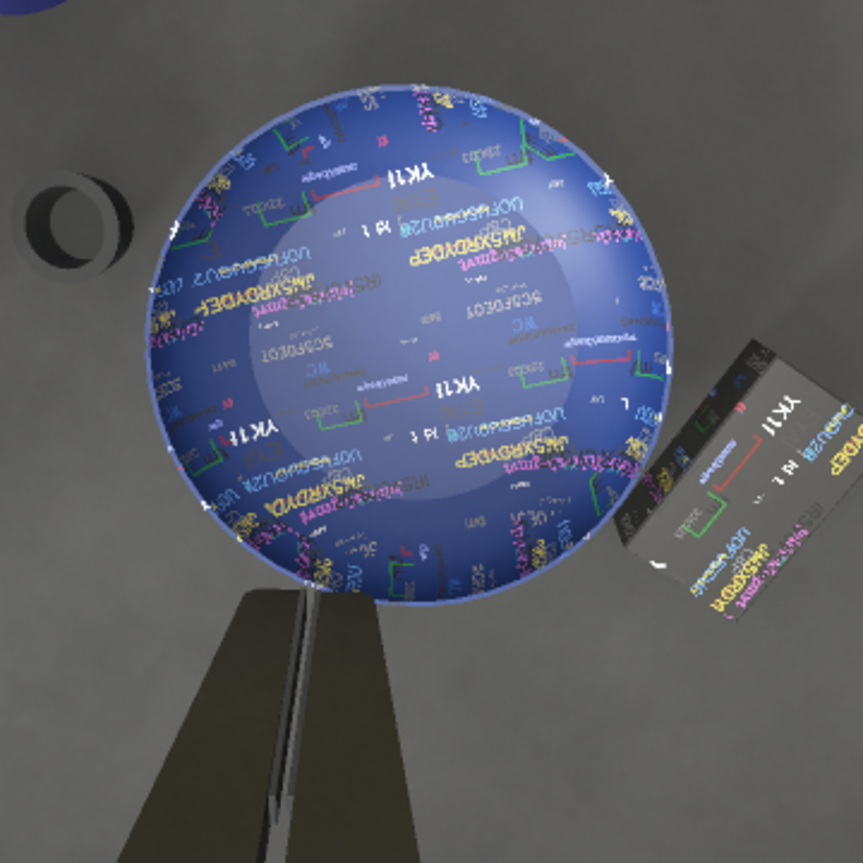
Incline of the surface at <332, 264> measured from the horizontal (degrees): 0°
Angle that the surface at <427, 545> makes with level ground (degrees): 44°
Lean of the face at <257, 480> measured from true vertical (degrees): 45°
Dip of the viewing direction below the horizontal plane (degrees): 75°
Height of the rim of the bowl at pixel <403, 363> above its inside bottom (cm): 3.4 cm
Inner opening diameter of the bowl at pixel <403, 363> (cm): 16.2 cm
